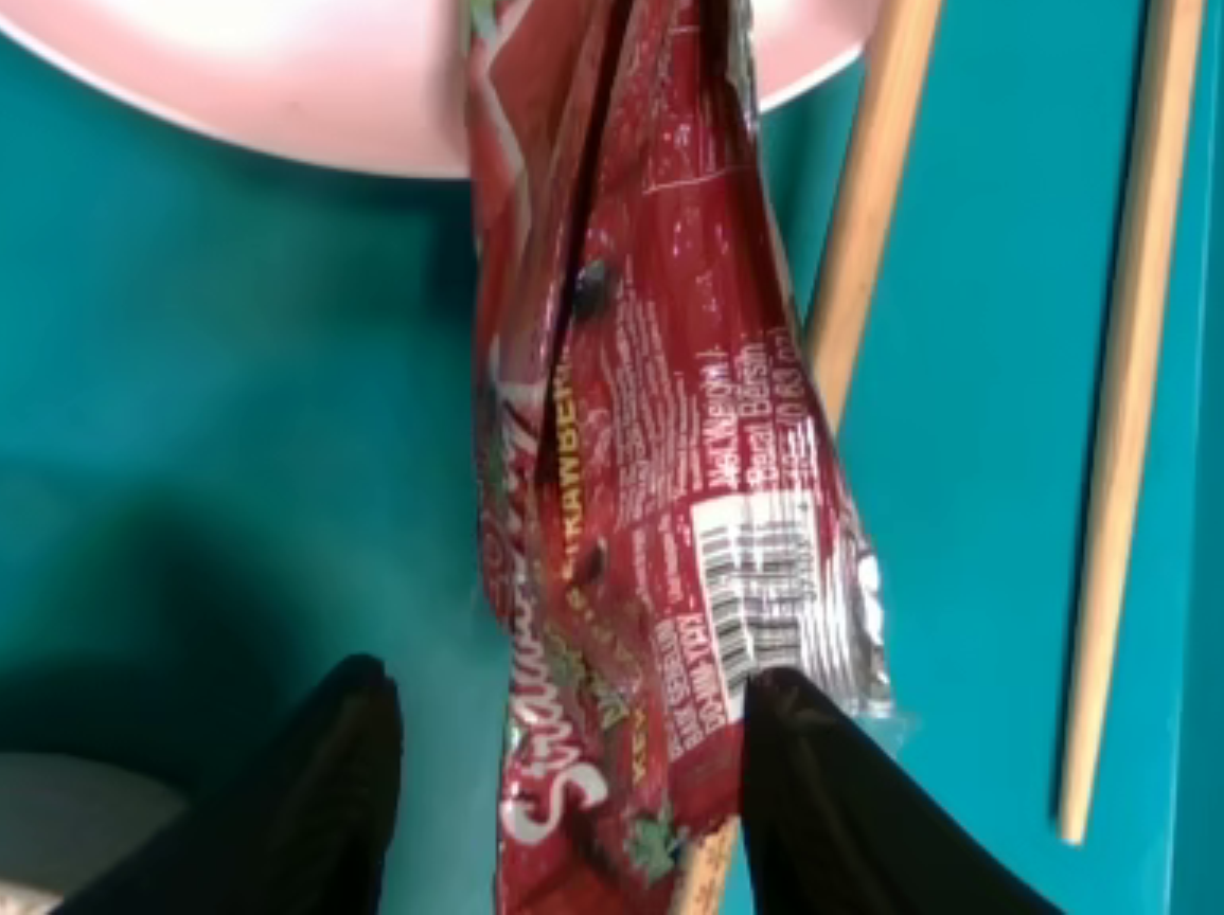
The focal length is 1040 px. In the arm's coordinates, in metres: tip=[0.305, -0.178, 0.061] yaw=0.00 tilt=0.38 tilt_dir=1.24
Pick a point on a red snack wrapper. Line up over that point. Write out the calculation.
Red snack wrapper: pixel (675, 548)
Going straight down, the gripper lands at: (550, 655)
Gap right in the picture: about 0.018 m
Gap up in the picture: about 0.006 m
Picture right, in the arm's axes = (cos(yaw), sin(yaw)) = (cos(0.00), sin(0.00)) = (1.000, 0.000)
Picture up, in the arm's axes = (-sin(yaw), cos(yaw)) = (0.000, 1.000)
Move = gap right * picture right + gap up * picture up = 0.018 * (1.000, 0.000) + 0.006 * (0.000, 1.000) = (0.018, 0.006) m
Goal = tip + move = (0.305, -0.178) + (0.018, 0.006) = (0.323, -0.172) m
Length of the move = sqrt(0.018^2 + 0.006^2) = 0.019 m
Already lined up (within 0.02 m)? 0.019 < 0.02, so yes
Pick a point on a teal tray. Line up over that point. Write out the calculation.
Teal tray: pixel (11, 357)
Going straight down, the gripper lands at: (550, 655)
Gap right in the picture: about -0.073 m
Gap up in the picture: about 0.026 m
Picture right, in the arm's axes = (cos(yaw), sin(yaw)) = (cos(0.00), sin(0.00)) = (1.000, 0.000)
Picture up, in the arm's axes = (-sin(yaw), cos(yaw)) = (0.000, 1.000)
Move = gap right * picture right + gap up * picture up = -0.073 * (1.000, 0.000) + 0.026 * (0.000, 1.000) = (-0.073, 0.026) m
Goal = tip + move = (0.305, -0.178) + (-0.073, 0.026) = (0.232, -0.152) m
Length of the move = sqrt((-0.073)^2 + 0.026^2) = 0.077 m
Already lined up (within 0.02 m)? 0.077 >= 0.02, so no
